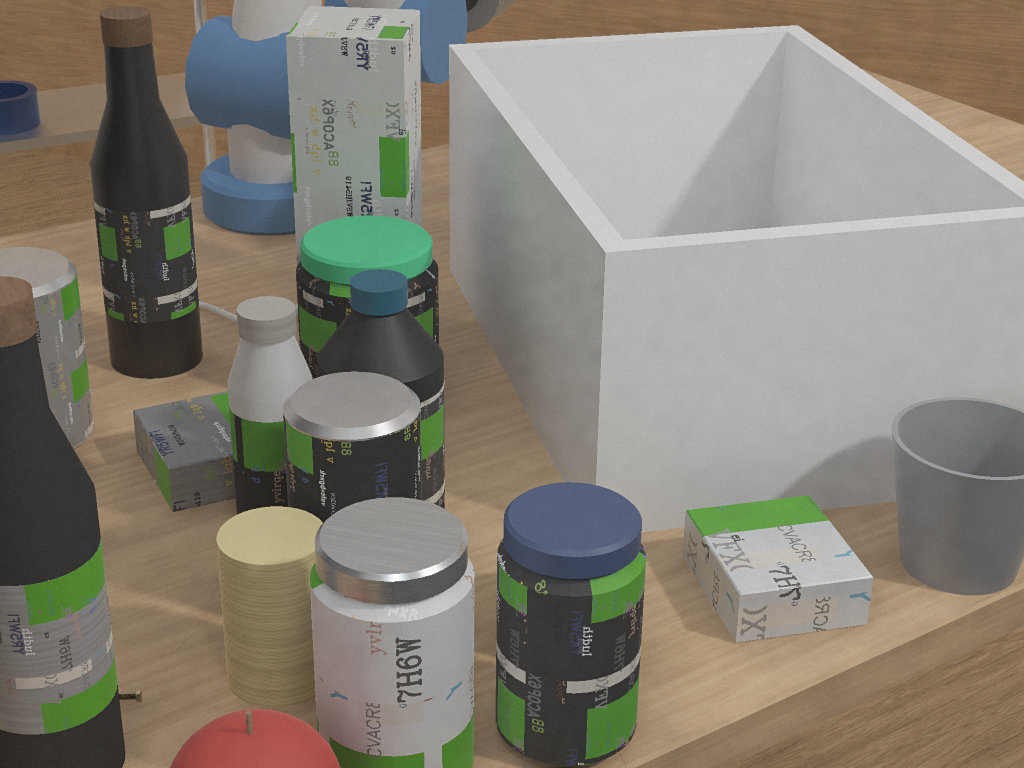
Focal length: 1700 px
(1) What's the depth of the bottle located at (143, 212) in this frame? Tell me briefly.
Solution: From the lens, the bottle located at (143, 212) is about 1046 millimetres away.
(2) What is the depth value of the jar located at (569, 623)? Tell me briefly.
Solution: Along the camera's viewing axis, the jar located at (569, 623) is 722 millimetres out.
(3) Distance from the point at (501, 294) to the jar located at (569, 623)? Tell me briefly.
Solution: The jar located at (569, 623) and the point at (501, 294) are 412 millimetres apart.
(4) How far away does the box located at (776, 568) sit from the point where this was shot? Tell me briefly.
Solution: The box located at (776, 568) lies at roughly 857 millimetres from the camera.
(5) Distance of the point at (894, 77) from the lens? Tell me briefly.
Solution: The point at (894, 77) sits 3505 millimetres from the camera.
